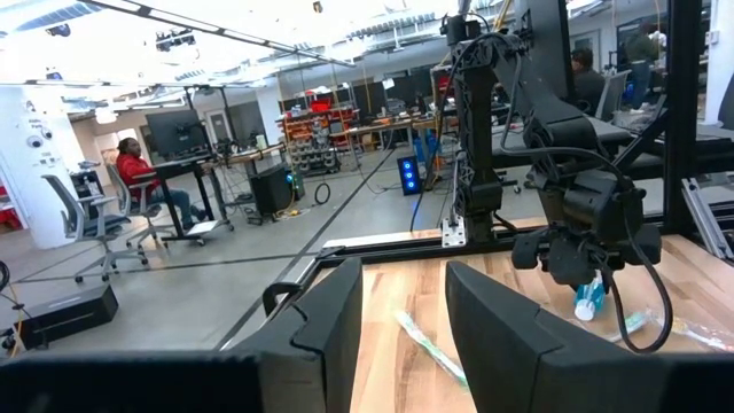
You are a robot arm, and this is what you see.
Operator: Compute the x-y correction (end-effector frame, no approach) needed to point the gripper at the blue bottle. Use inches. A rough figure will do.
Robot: right: 10 inches, down: 7 inches
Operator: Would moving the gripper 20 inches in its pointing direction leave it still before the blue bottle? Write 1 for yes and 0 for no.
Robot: 0
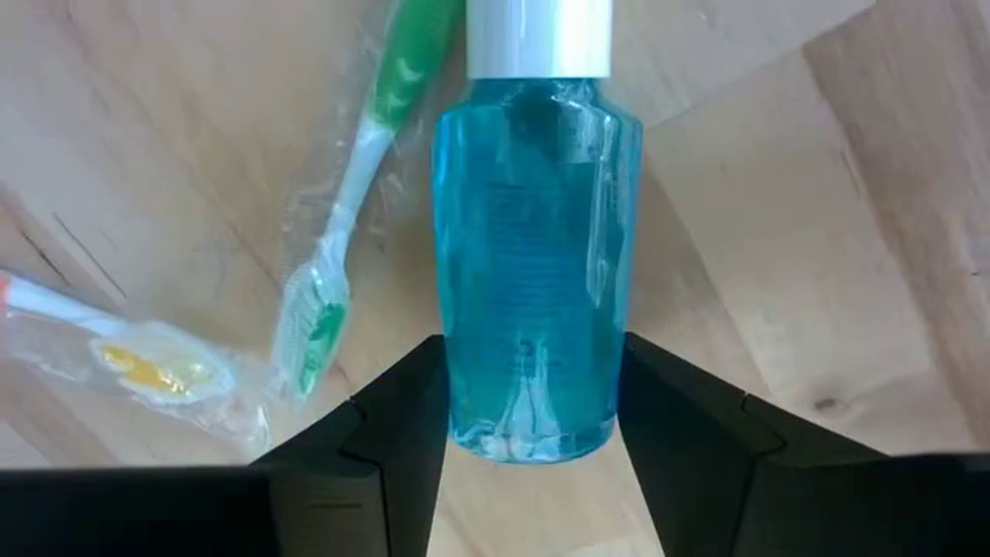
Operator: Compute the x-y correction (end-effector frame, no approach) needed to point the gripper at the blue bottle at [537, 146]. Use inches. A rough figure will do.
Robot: left: 0 inches, up: 2 inches
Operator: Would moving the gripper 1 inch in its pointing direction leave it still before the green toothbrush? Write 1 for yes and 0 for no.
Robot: 0
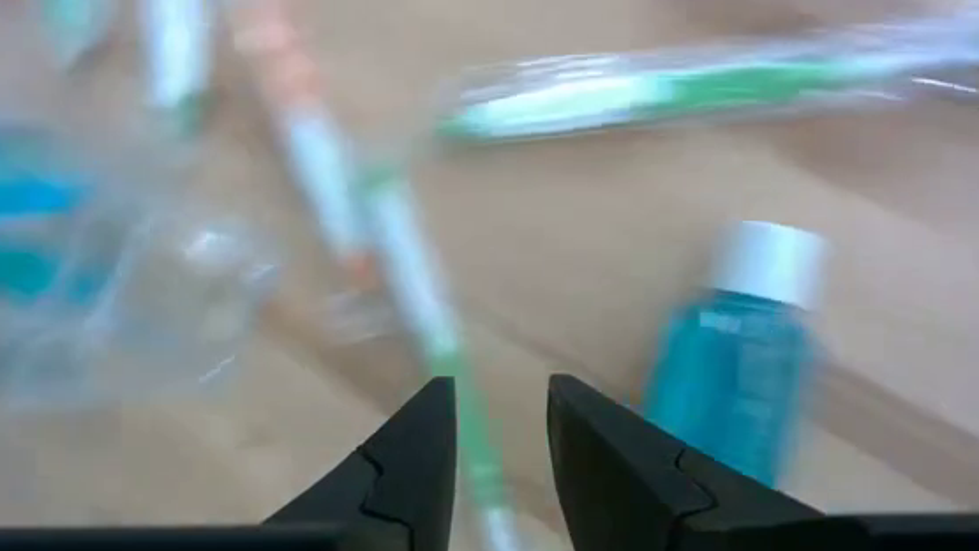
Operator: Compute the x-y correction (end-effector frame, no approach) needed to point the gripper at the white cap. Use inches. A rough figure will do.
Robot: right: 3 inches, up: 0 inches
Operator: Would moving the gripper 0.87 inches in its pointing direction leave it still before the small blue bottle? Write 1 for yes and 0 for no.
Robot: 1
